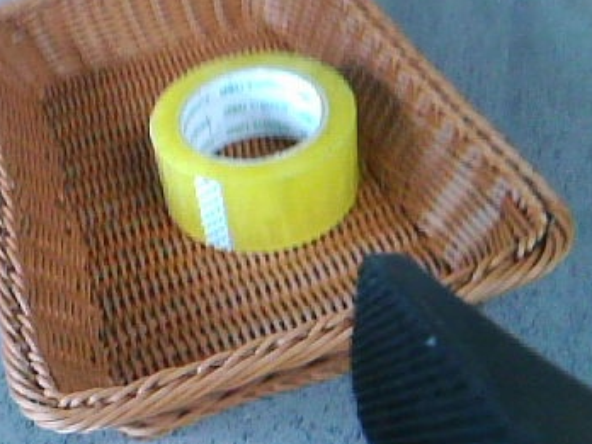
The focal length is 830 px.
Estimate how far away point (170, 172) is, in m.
0.430
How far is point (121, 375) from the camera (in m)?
0.386
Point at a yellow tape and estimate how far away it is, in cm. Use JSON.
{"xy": [266, 203], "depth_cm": 41.1}
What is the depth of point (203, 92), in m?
0.474
